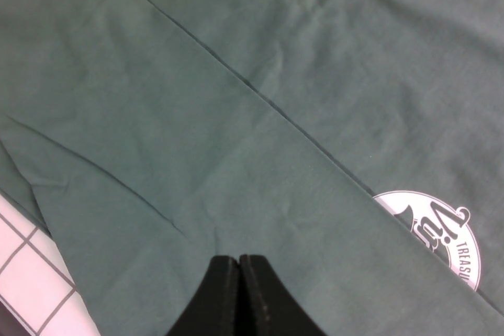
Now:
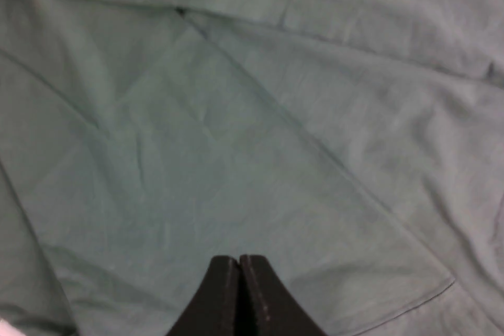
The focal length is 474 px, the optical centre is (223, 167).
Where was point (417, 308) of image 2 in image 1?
out of view
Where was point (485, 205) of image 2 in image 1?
out of view
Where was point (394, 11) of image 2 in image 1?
out of view
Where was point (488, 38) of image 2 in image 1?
out of view
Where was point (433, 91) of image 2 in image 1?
out of view
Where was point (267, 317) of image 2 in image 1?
on the gripper
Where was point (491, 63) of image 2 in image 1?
out of view
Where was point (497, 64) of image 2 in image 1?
out of view
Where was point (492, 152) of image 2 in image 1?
out of view
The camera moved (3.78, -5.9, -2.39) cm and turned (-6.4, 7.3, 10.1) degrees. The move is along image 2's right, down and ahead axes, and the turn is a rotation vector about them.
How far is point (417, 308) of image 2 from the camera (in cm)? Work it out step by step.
Match in image 1: out of view, so can't triangulate
Estimated depth ≈ 32.3 cm
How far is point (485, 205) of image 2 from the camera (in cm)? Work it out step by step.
Match in image 1: out of view, so can't triangulate
Estimated depth ≈ 32.7 cm
